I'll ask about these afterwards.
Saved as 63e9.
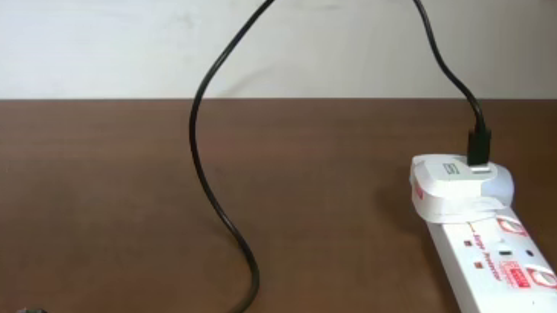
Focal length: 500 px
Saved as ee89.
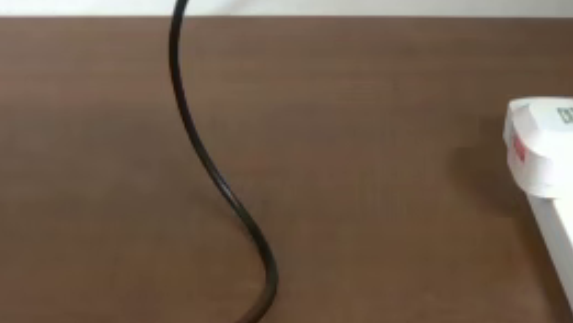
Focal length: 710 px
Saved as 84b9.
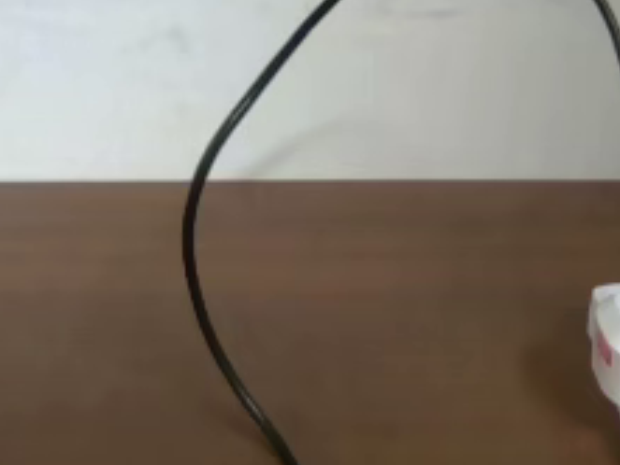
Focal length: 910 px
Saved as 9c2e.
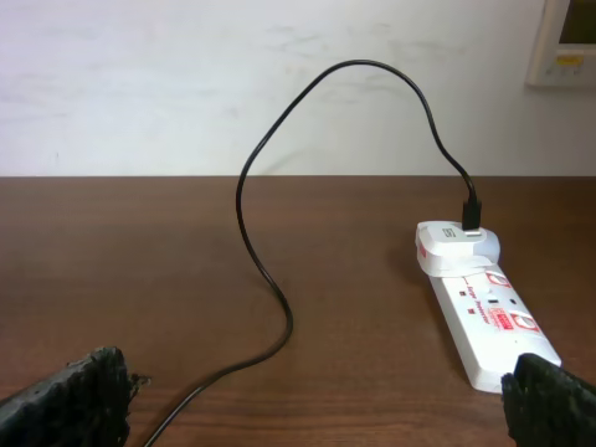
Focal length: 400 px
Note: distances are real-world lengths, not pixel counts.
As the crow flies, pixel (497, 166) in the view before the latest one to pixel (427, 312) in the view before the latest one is 180 millimeters.
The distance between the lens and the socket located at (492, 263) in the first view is 315 millimeters.
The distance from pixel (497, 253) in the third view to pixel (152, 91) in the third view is 244 millimeters.
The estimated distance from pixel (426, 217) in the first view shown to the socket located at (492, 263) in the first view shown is 61 millimeters.
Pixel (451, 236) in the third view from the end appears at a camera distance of 353 millimeters.
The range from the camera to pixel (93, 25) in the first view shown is 572 millimeters.
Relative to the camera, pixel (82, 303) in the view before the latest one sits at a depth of 485 millimeters.
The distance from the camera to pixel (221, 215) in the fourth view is 514 millimeters.
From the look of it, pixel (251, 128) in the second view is 445 millimeters from the camera.
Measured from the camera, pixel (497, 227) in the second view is 357 millimeters away.
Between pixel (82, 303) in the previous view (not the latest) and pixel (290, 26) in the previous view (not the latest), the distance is 217 millimeters.
